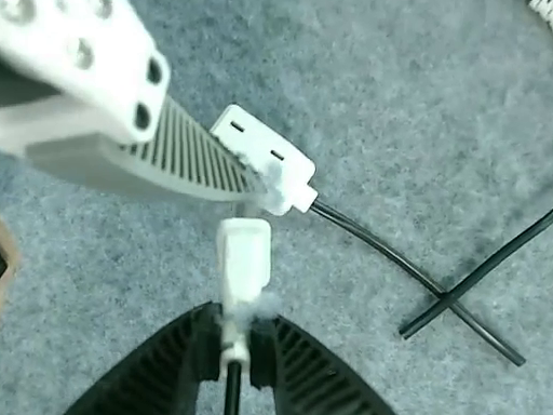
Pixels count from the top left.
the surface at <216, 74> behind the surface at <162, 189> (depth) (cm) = 12.7
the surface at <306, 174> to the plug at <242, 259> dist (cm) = 9.5
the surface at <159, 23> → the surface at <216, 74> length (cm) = 3.6
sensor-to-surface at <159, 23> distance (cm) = 23.6
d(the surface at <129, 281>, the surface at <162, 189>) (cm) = 12.3
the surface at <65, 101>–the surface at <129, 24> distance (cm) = 1.9
